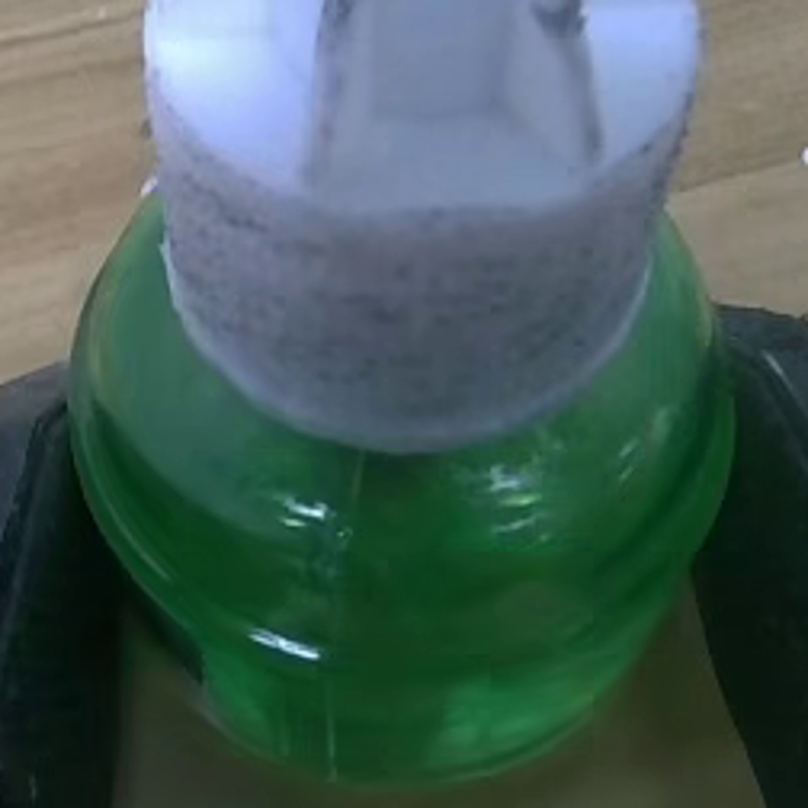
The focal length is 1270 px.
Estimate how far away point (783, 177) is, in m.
0.121
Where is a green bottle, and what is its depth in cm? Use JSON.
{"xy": [402, 540], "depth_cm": 6.7}
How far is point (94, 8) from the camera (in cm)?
14.4
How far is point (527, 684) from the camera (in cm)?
7.4
